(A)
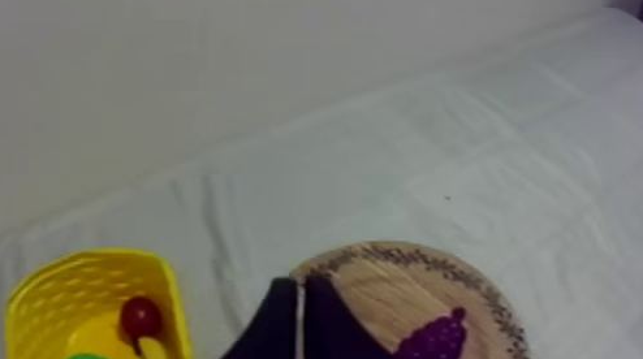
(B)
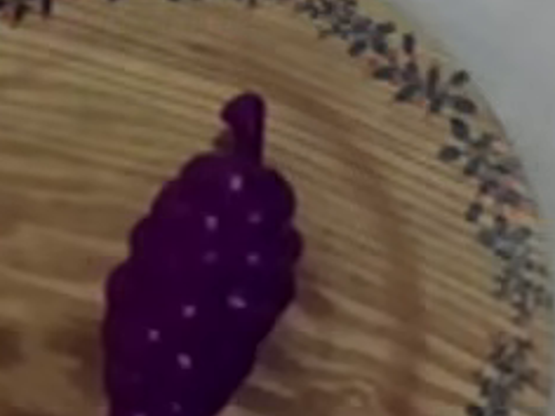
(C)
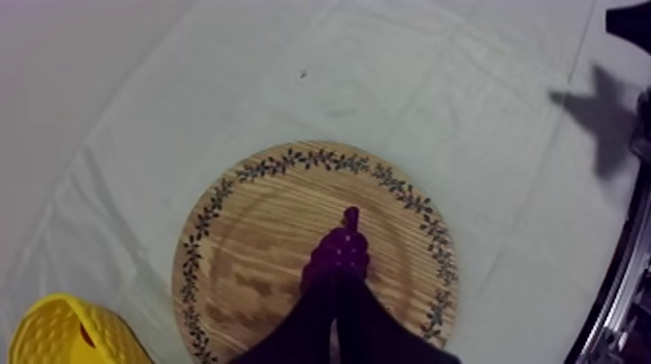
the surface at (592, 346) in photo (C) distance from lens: 31 cm
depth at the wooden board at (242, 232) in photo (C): 45 cm
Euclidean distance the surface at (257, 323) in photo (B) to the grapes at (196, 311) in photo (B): 2 cm
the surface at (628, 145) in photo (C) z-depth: 38 cm
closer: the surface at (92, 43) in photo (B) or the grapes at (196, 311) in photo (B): The grapes at (196, 311) in photo (B)
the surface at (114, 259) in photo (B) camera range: 36 cm
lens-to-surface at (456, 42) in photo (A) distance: 88 cm
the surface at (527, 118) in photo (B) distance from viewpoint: 36 cm
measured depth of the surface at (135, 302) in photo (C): 45 cm
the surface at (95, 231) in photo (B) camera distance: 36 cm
